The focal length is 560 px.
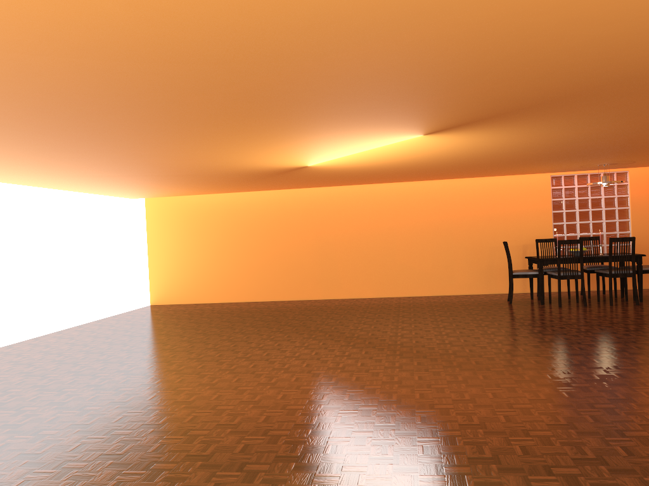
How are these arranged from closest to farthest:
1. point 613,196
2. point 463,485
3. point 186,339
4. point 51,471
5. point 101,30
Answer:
point 101,30 < point 463,485 < point 51,471 < point 186,339 < point 613,196

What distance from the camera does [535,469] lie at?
2248 millimetres

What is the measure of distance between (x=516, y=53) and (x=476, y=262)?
6.30 m

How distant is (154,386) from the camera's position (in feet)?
12.7

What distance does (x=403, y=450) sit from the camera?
8.24 feet

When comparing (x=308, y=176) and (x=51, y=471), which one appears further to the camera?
(x=308, y=176)

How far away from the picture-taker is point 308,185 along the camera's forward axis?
25.8 feet

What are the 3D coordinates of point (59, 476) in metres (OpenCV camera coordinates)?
(-1.14, 1.01, 2.42)

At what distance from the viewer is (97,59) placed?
220 cm

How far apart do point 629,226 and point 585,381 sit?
551 cm

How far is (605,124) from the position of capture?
4230mm

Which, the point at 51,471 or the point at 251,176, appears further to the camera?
the point at 251,176

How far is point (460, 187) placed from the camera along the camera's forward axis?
27.7ft

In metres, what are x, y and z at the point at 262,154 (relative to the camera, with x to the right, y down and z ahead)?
(-0.54, -0.77, 4.87)

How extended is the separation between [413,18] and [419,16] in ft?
0.07

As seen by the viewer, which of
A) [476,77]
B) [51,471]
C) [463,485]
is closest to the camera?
[463,485]

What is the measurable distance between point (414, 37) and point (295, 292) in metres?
6.93

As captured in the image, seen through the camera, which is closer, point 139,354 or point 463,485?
point 463,485

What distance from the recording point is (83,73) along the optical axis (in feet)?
7.77

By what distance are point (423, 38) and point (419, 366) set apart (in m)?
2.59

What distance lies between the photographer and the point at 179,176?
6.12 m

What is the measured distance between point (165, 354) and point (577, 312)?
437cm

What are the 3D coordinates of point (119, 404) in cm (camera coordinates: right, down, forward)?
(-127, 100, 349)
